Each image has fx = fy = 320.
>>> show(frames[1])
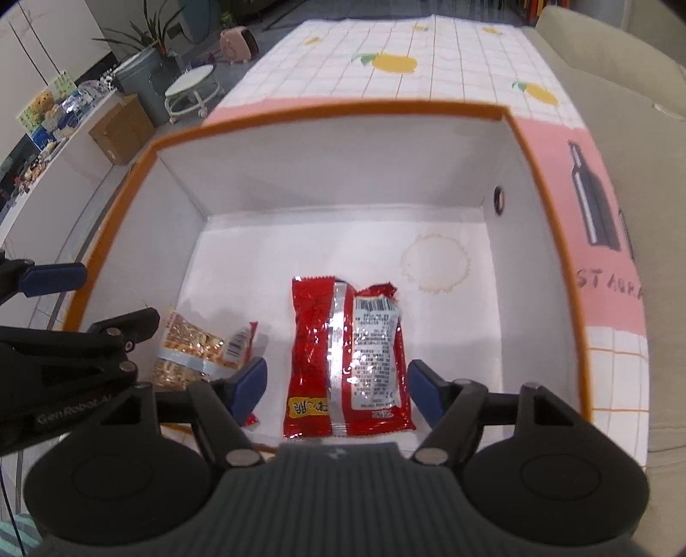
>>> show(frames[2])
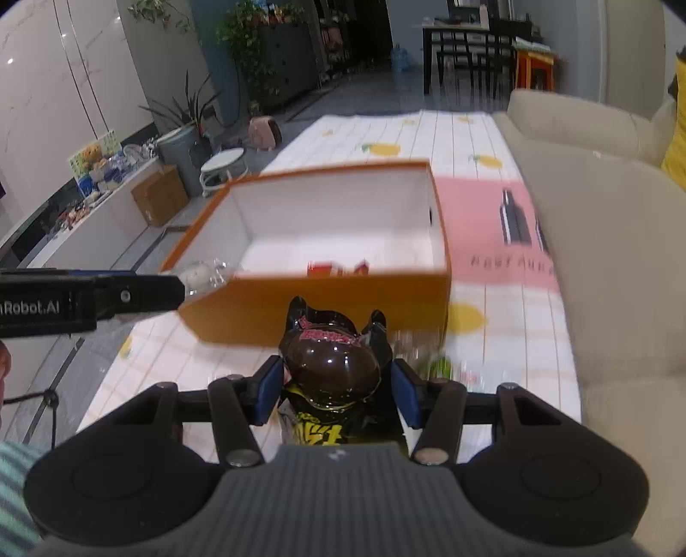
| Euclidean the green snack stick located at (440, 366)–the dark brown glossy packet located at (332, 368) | 0.194 meters |
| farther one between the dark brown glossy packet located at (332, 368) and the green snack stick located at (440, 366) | the green snack stick |
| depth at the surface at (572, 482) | 0.040 meters |
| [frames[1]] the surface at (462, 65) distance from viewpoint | 0.414 meters |
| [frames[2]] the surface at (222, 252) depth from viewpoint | 0.438 meters |
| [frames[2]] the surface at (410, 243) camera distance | 0.445 meters |
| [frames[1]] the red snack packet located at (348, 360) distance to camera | 0.210 meters |
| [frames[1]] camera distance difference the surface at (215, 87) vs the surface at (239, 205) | 0.945 meters |
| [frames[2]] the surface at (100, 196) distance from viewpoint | 1.331 meters |
